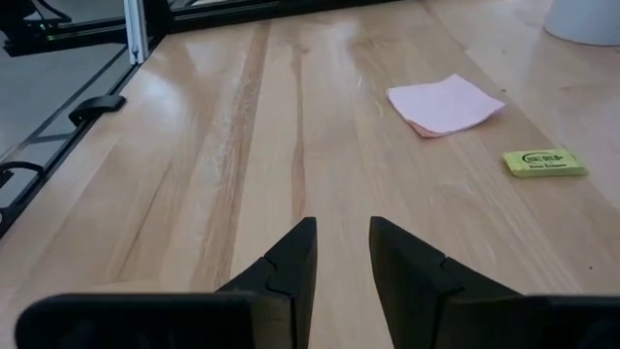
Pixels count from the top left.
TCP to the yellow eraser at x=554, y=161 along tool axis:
0.11 m.
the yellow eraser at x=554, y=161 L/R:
Right.
